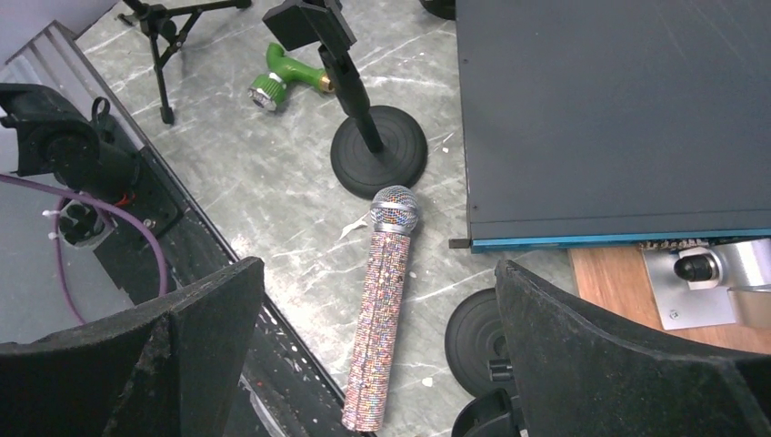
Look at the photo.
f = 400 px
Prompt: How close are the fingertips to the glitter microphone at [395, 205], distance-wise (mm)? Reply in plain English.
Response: My estimate: 239 mm.

